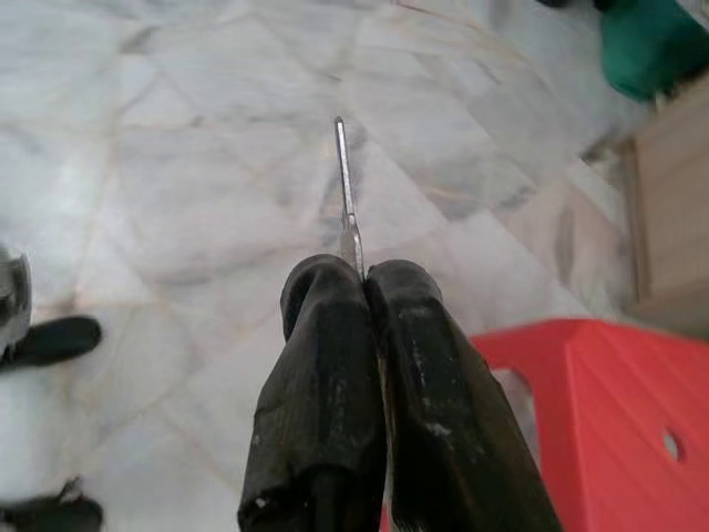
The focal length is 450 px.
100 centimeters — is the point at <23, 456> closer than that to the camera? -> yes
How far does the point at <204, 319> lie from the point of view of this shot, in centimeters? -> 80.8 centimeters
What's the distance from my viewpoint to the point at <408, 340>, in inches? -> 2.6 inches
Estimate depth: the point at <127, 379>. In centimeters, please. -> 73.3 centimeters
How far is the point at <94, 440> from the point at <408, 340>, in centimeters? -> 78.8 centimeters
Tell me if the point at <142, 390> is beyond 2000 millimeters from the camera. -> no
